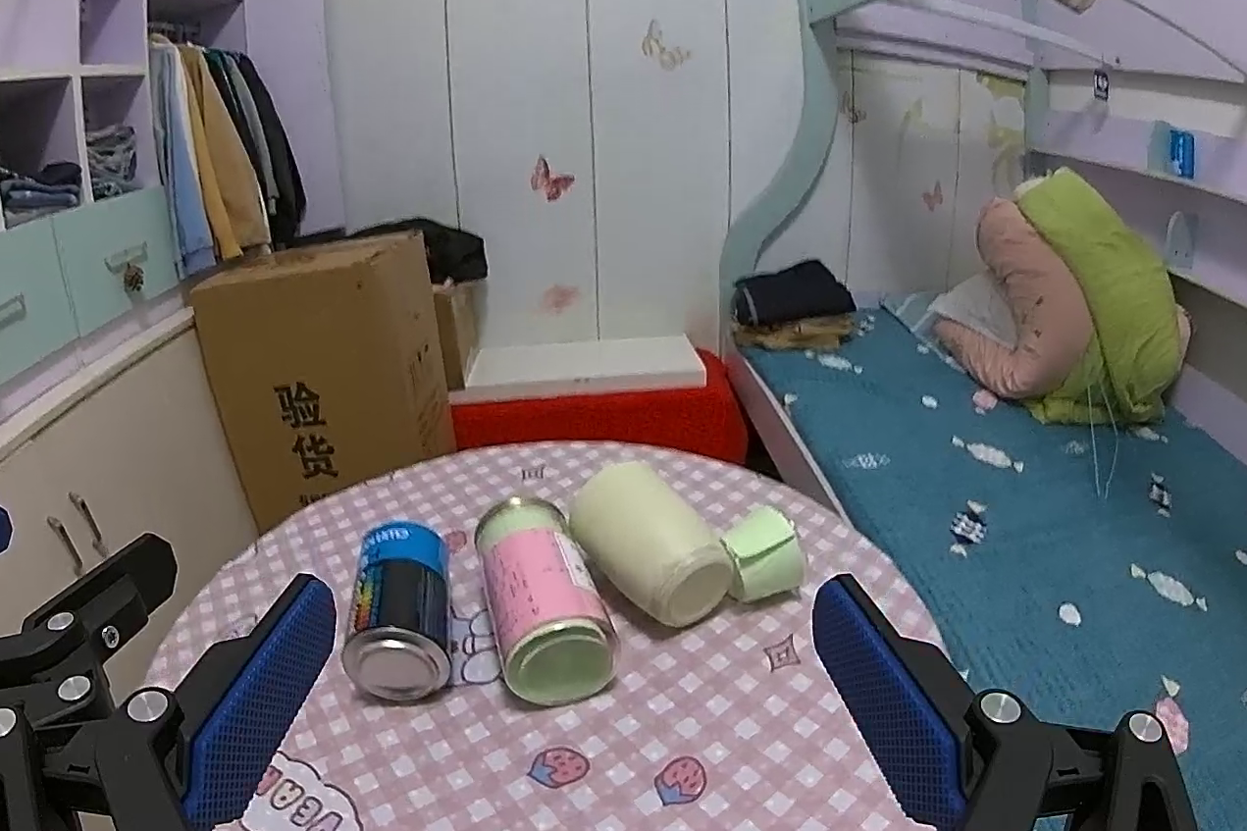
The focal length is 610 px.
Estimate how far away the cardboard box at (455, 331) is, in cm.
159.4
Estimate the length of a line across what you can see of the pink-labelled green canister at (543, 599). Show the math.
True size ≈ 6.3 cm
Edges: (490, 611), (594, 588)
Apparent size = √((594 − 490)² + (611 − 588)²) = 107 px
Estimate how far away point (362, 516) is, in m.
0.52
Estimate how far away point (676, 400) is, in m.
1.50
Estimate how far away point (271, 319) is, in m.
1.05
